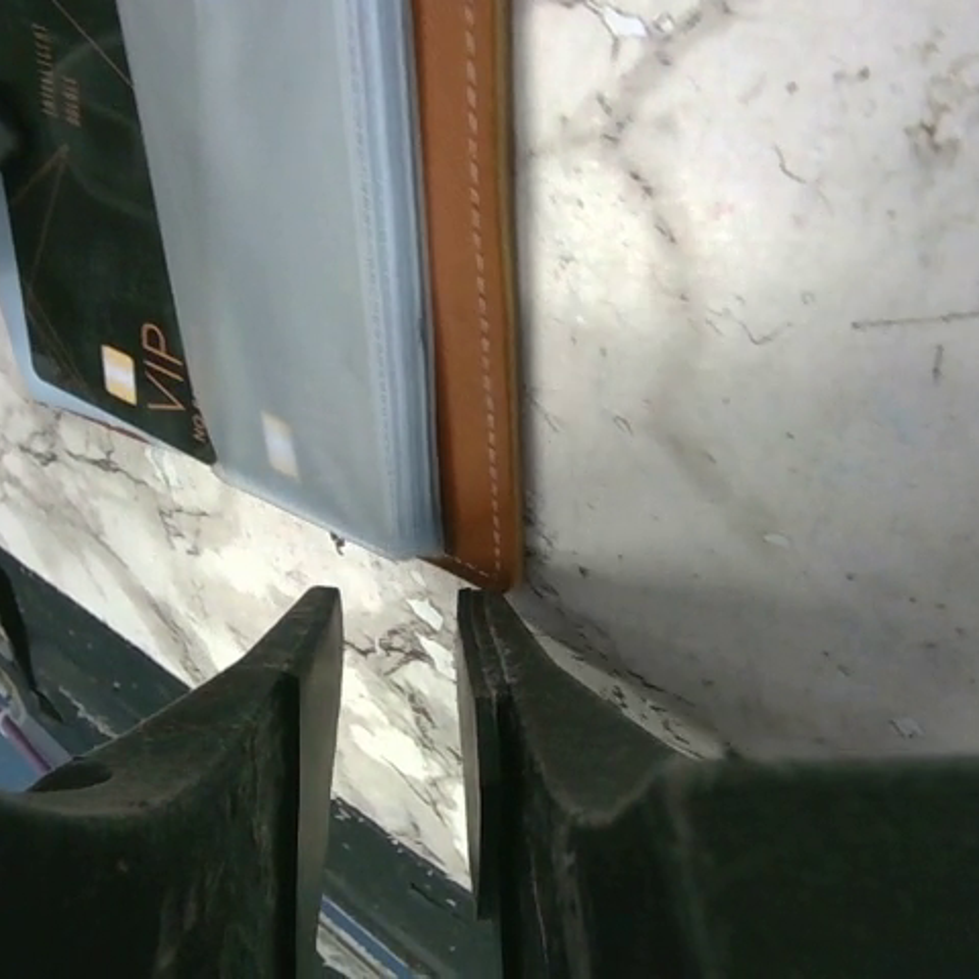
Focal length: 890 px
measured fingertip distance to the black credit card = 9.3cm
the brown card holder @ <482, 80> from gripper fingertips = 8.2cm
